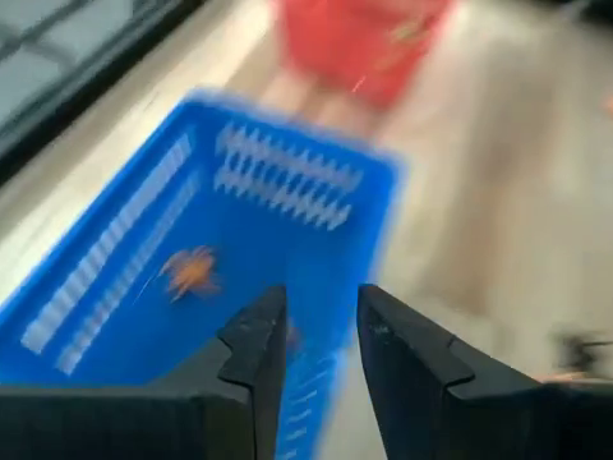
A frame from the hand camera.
Operator: Position of the orange spider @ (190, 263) w.r.t. the fingertips, camera axes x right, y down, z forward, in centimetres.
Robot: (-6.1, -0.3, 10.4)
